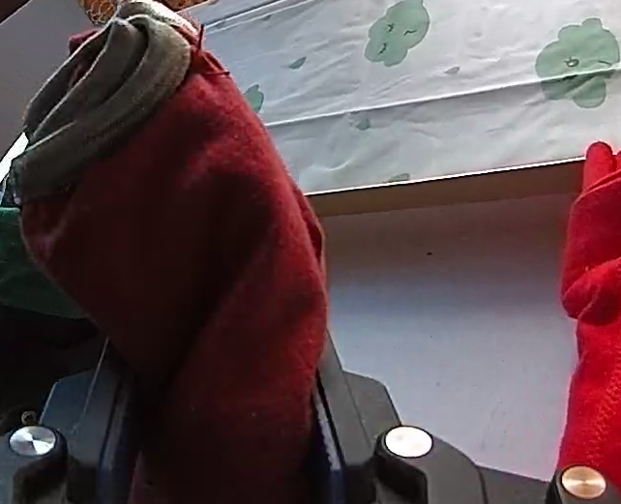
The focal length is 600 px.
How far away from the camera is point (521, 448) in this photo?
168mm

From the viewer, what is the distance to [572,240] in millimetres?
144

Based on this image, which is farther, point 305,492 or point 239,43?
point 239,43

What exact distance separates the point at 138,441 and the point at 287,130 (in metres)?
0.238

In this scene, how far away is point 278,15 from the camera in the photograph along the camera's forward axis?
1.327 feet

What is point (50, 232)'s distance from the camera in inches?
3.10

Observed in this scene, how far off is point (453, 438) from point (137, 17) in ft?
0.510

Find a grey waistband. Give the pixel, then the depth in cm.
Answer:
(114, 100), 7.7 cm

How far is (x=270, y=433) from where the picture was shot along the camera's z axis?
0.259 feet

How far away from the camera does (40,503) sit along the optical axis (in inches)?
2.45

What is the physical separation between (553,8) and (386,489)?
0.253m

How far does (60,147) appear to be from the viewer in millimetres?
77

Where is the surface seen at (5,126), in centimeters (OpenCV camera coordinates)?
(-71.9, -28.8, 123.9)

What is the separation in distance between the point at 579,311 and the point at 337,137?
16.6 cm

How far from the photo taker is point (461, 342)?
20.0 centimetres

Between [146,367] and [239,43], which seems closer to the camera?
[146,367]

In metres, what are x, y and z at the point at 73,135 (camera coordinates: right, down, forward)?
(-0.033, -0.016, 0.077)

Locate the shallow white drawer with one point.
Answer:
[449, 176]

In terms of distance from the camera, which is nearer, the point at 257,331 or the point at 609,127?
the point at 257,331
